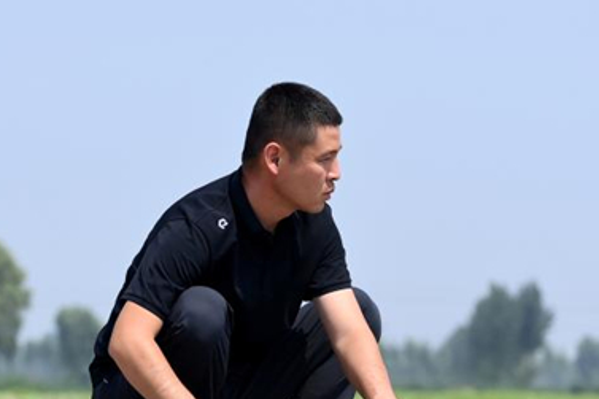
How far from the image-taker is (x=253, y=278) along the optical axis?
207 inches

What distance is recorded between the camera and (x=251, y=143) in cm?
514

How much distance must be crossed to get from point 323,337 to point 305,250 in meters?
0.48

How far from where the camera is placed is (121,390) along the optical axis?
524 centimetres

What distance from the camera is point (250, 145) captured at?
5155mm

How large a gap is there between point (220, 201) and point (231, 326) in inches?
19.4

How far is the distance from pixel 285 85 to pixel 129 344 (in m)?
1.13

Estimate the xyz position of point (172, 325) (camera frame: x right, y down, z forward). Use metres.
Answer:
(-0.46, 0.45, 4.96)

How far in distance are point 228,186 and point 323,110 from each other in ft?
1.82

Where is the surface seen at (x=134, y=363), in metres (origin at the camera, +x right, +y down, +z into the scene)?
(-0.56, 0.56, 4.66)

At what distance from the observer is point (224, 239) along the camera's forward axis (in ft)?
16.8

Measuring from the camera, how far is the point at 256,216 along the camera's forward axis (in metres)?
5.19

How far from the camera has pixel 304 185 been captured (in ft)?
16.3

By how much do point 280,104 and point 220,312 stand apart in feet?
2.59

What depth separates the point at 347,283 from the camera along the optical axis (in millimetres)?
5460

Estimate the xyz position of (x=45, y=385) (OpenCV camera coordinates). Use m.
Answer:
(-8.22, 6.02, 44.47)

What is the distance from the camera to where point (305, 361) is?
5.63 metres

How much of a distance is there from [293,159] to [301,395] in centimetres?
117
